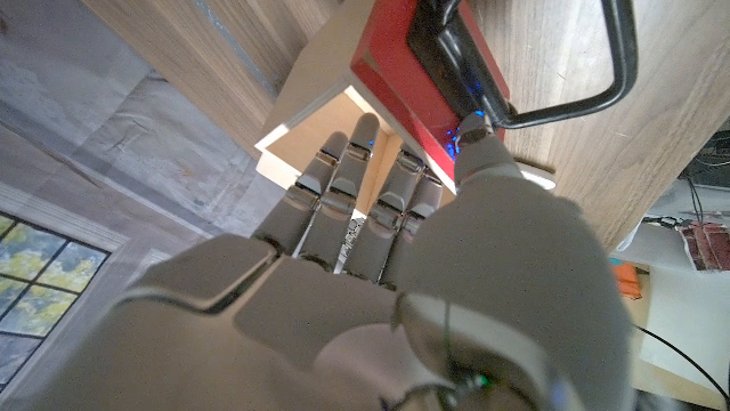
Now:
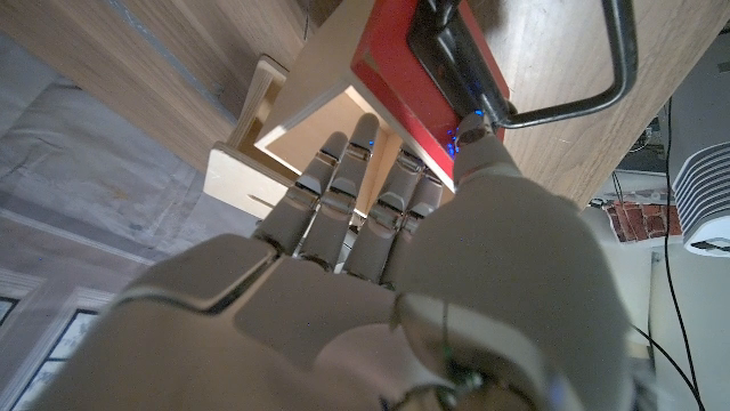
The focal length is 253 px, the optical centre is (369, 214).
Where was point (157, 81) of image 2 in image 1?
[227, 73]
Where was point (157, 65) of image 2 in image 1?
[228, 58]
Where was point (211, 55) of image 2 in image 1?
[273, 48]
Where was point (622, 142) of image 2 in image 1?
[694, 136]
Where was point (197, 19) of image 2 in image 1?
[265, 15]
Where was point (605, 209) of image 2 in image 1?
[679, 230]
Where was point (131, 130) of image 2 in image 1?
[201, 118]
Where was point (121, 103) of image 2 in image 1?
[196, 93]
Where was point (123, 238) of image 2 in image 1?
[189, 210]
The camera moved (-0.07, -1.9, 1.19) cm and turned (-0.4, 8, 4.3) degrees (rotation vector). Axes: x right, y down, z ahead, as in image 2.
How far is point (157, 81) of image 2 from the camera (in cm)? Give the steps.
Match in image 1: (227, 73)
Lens distortion: small, but non-square pixels can throw off triangulation
Estimated depth ≈ 34.0 cm
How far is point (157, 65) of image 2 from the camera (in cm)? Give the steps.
Match in image 1: (228, 58)
Lens distortion: small, but non-square pixels can throw off triangulation
Estimated depth ≈ 31.2 cm
